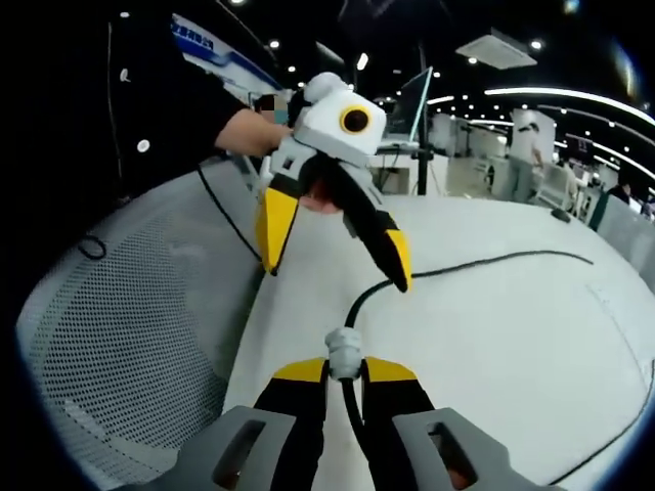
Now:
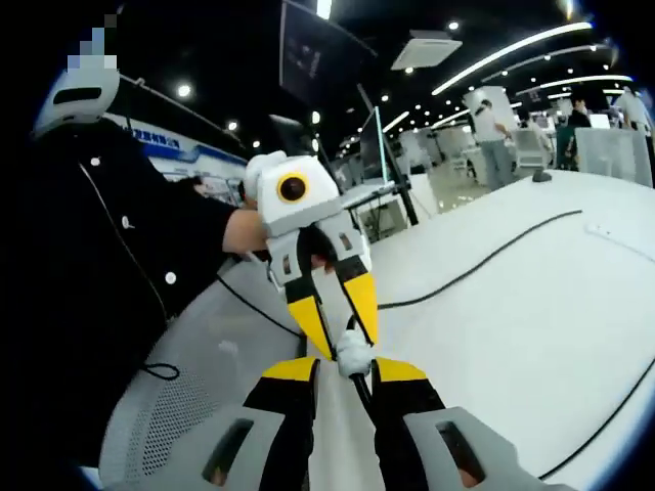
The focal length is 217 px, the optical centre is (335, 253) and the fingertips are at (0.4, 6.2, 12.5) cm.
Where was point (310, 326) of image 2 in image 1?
[274, 247]
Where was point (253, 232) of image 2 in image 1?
[256, 137]
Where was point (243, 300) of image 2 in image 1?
[216, 202]
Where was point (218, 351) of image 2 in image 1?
[172, 252]
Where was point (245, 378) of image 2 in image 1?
[193, 294]
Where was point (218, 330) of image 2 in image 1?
[178, 228]
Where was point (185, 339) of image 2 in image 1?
[135, 224]
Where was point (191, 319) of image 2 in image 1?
[151, 204]
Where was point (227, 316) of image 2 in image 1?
[194, 217]
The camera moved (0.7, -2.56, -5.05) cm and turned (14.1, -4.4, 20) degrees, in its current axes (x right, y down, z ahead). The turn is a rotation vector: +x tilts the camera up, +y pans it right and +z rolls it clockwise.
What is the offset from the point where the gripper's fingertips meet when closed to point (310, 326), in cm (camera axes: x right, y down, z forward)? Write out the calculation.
Match in image 1: (274, 247)
Lens distortion: too large to triangulate
Depth by eye ≈ 13.9 cm
Right of the camera ≈ -1.6 cm
Down from the camera ≈ 4.9 cm
From the fingertips = (right, down, depth) - fingertips = (-1.6, 4.9, 13.9) - (0.4, 6.2, 12.5) = (-2.0, -1.3, 1.4) cm
Between the fingers? maybe
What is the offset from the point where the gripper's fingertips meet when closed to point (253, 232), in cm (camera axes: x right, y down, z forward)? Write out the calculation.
Match in image 1: (256, 137)
Lens distortion: too large to triangulate
Depth by eye ≈ 31.5 cm
Right of the camera ≈ -12.5 cm
Down from the camera ≈ -3.2 cm
From the fingertips = (right, down, depth) - fingertips = (-12.5, -3.2, 31.5) - (0.4, 6.2, 12.5) = (-12.9, -9.4, 19.0) cm
Between the fingers? no
